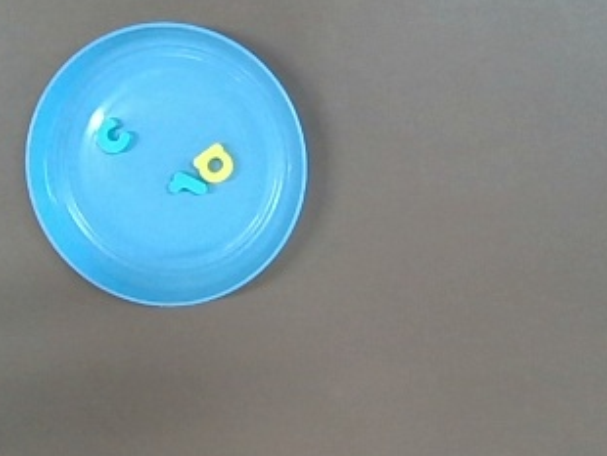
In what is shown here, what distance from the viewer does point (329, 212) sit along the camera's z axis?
552 millimetres

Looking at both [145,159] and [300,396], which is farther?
[300,396]

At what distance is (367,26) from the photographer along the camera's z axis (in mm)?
531

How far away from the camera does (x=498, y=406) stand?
0.576m

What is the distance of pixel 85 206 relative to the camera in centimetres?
54.4

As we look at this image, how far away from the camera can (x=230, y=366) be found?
0.571 meters

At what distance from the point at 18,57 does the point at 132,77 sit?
8.5 cm

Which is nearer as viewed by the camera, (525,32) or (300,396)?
(525,32)

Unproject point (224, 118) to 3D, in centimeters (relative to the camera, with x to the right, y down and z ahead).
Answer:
(-5.7, -7.8, 53.6)

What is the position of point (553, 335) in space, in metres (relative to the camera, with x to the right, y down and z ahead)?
(0.182, 0.079, 0.567)

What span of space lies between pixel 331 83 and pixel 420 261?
0.471ft

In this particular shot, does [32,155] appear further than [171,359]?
No

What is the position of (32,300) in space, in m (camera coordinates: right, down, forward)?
(-0.205, 0.055, 0.562)

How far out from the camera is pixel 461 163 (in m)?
0.547

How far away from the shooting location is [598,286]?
0.561 metres

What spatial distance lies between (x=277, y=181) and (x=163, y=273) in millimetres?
106

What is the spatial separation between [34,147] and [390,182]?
25.4 centimetres

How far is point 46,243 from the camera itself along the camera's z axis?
0.555 meters

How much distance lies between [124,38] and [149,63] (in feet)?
0.081

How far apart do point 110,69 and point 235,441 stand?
293 mm

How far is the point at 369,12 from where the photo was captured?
0.529 meters
